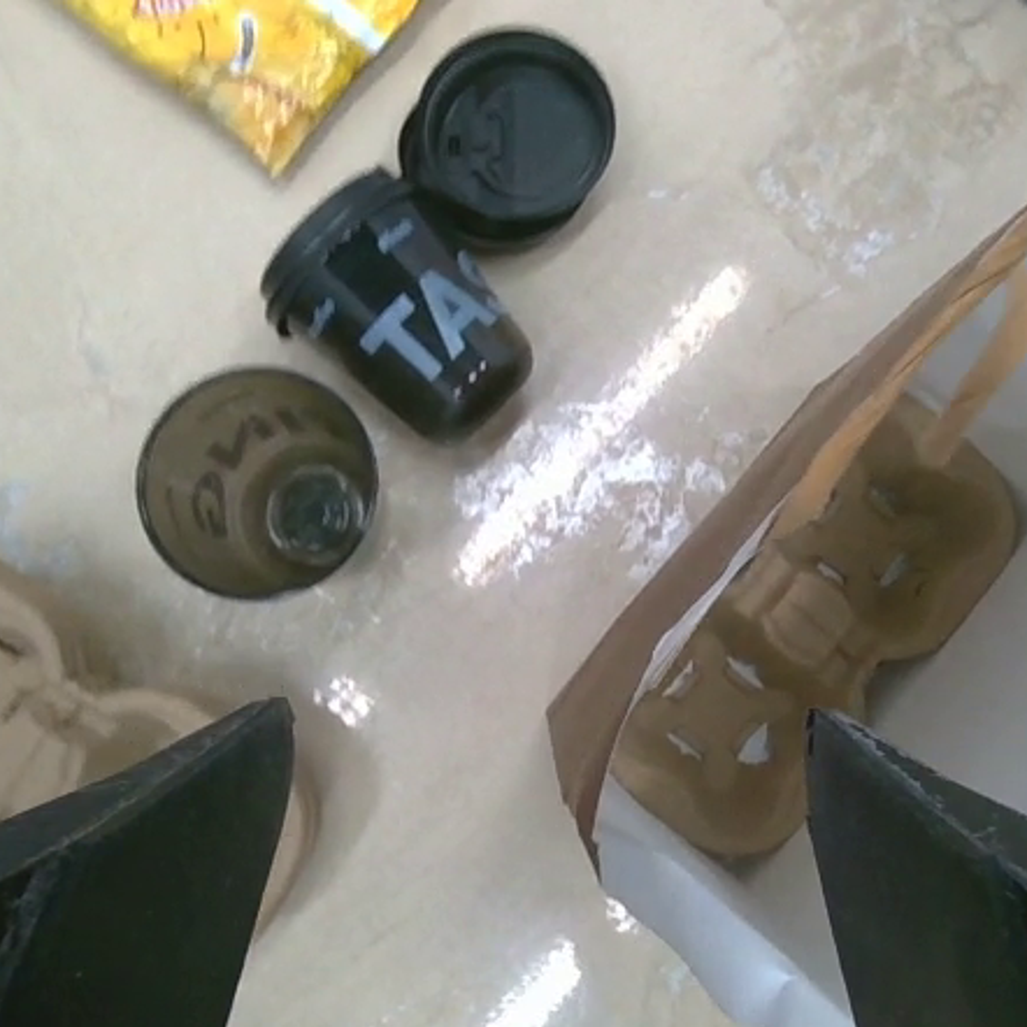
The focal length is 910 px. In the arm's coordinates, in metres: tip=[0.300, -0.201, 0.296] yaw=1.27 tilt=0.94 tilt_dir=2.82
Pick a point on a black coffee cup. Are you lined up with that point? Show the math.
Black coffee cup: pixel (405, 326)
Going straight down, the gripper lands at: (552, 675)
Gap right in the picture ≈ -0.060 m
Gap up in the picture ≈ 0.142 m
Picture right, in the arm's axes = (cos(yaw), sin(yaw)) = (cos(1.27), sin(1.27)) = (0.296, 0.955)
Picture up, in the arm's axes = (-sin(yaw), cos(yaw)) = (-0.955, 0.296)
Move = gap right * picture right + gap up * picture up = -0.060 * (0.296, 0.955) + 0.142 * (-0.955, 0.296) = (-0.153, -0.015) m
Goal = tip + move = (0.300, -0.201) + (-0.153, -0.015) = (0.147, -0.216) m
Length of the move = sqrt((-0.153)^2 + (-0.015)^2) = 0.154 m
Lined up (within 0.02 m)? 0.154 >= 0.02, so no
